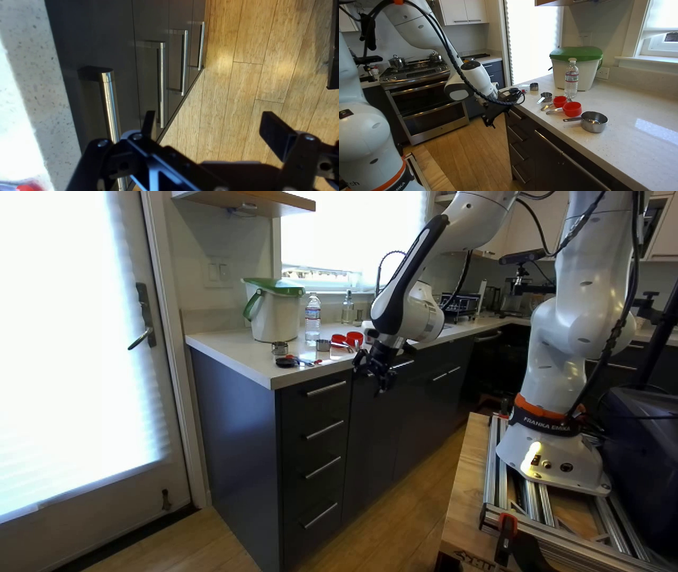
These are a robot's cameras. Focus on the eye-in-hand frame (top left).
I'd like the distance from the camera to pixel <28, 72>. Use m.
0.130
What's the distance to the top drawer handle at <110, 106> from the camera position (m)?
0.207
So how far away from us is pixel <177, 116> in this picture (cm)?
121.2
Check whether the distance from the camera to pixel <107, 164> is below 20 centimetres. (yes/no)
Yes
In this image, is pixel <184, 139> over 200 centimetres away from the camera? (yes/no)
No
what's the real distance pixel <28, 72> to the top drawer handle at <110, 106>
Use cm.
8.7
